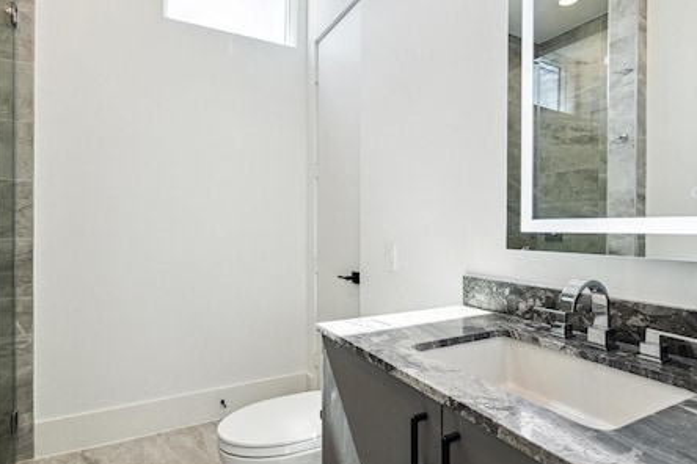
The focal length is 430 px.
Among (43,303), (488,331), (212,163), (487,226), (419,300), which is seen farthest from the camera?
(212,163)

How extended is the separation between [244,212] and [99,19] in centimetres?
129

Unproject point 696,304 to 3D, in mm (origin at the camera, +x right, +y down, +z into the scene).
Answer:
(763, 161, 946)

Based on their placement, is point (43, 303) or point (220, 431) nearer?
point (220, 431)

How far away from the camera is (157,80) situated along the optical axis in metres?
2.43

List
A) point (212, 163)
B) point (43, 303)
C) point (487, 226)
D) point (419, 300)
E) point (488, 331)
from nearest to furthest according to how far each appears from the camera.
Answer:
1. point (488, 331)
2. point (487, 226)
3. point (419, 300)
4. point (43, 303)
5. point (212, 163)

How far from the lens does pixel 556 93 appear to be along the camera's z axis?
1258 mm

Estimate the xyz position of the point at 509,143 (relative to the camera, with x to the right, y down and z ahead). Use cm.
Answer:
(52, -29, 139)

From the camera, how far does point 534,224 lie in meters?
1.32

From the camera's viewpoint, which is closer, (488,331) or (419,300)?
(488,331)

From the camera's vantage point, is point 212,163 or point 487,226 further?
point 212,163

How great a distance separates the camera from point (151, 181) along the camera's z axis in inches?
95.1

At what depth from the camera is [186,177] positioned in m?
2.51

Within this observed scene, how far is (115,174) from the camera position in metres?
2.33

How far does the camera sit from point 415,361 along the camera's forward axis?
0.94m

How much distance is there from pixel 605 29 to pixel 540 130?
0.30 metres

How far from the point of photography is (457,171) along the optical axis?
1.60 metres

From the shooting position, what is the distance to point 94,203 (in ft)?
7.49

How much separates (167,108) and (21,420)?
1779 mm

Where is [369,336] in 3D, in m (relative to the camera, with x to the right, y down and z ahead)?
(0.06, 0.28, 1.14)

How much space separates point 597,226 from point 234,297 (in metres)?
2.09

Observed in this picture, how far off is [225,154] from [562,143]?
6.44 feet

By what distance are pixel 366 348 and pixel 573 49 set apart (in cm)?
101
